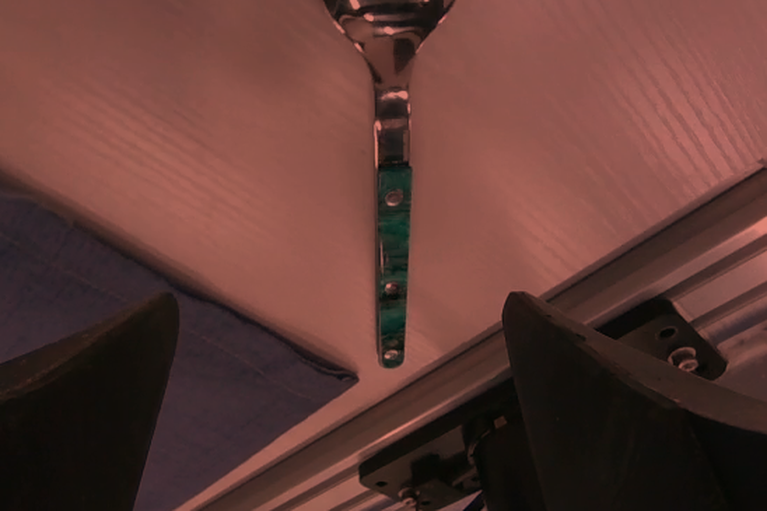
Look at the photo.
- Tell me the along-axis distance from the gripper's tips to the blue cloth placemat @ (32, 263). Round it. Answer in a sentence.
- The blue cloth placemat @ (32, 263) is 4 centimeters ahead.
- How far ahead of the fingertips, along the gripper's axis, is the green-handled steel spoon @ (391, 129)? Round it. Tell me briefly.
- Close to 6 centimeters.
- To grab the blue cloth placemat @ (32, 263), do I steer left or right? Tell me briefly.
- The blue cloth placemat @ (32, 263)? left.
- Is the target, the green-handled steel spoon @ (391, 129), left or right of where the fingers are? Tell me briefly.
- From what I can see, right.
